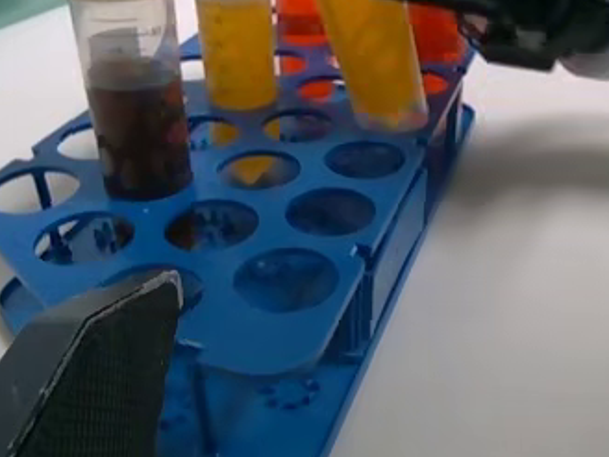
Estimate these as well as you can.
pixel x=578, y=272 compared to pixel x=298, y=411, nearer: pixel x=298, y=411
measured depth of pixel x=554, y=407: 21.1 centimetres
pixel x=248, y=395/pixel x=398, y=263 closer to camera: pixel x=248, y=395
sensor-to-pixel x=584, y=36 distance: 24.9 centimetres
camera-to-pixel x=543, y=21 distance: 24.1 centimetres
